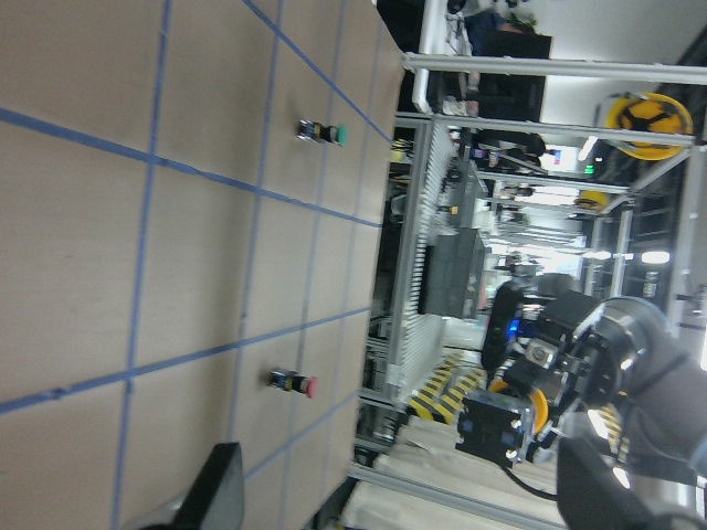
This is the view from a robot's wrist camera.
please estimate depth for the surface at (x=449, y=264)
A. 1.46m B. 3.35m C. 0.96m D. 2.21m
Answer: D. 2.21m
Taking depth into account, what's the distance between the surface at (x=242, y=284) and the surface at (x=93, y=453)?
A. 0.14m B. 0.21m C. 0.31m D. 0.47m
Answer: C. 0.31m
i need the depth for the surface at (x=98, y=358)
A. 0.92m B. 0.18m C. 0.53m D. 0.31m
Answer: C. 0.53m
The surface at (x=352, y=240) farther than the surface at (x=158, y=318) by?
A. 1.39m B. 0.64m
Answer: B. 0.64m
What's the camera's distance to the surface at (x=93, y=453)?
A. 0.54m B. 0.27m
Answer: A. 0.54m
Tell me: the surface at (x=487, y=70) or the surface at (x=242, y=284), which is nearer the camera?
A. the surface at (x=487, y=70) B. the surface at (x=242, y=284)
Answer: B. the surface at (x=242, y=284)
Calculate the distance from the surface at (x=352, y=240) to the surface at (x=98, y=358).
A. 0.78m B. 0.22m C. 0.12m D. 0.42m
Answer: A. 0.78m
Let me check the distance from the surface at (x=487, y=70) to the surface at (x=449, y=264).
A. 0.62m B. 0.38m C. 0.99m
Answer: C. 0.99m
